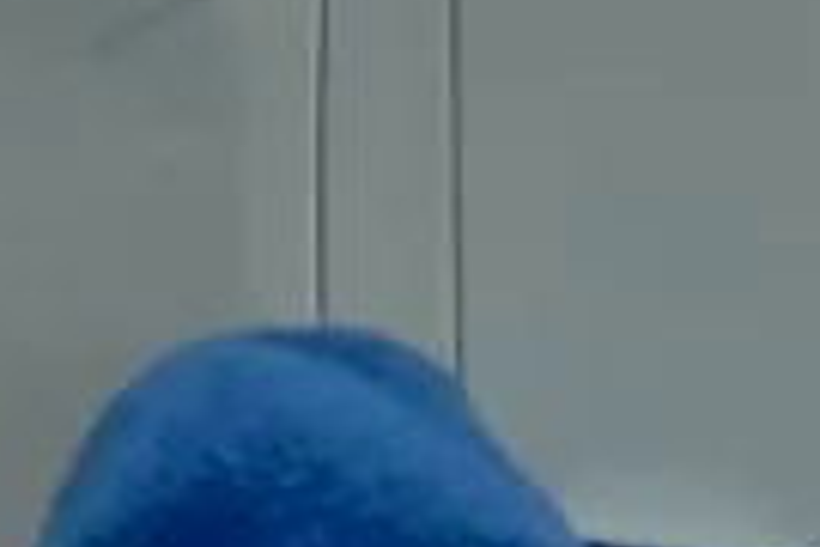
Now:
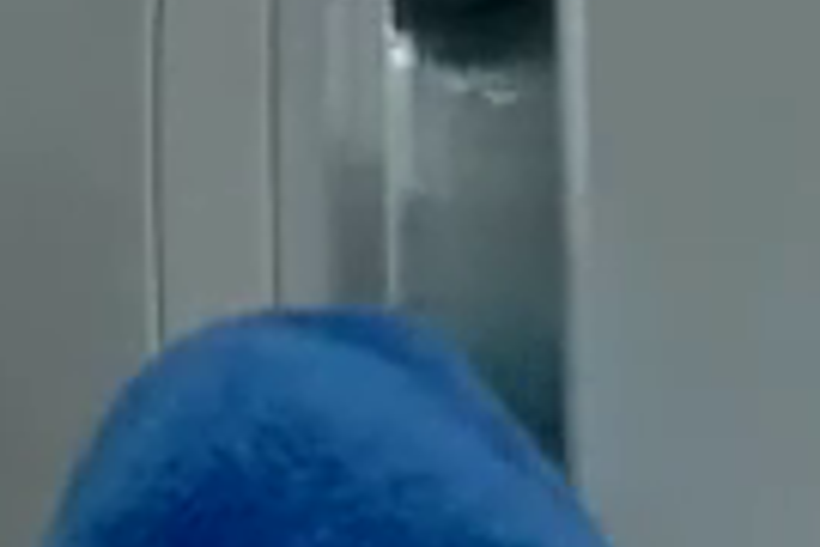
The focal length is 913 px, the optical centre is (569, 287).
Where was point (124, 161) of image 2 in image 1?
out of view
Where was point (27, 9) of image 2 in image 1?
hidden
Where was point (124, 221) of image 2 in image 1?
out of view
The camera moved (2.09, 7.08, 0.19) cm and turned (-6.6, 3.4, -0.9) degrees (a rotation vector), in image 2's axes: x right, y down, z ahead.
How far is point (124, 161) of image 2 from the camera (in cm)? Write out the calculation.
In image 1: out of view, so can't triangulate
Estimated depth ≈ 16.1 cm
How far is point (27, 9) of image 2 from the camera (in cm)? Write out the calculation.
In image 1: hidden, so can't triangulate
Estimated depth ≈ 18.0 cm
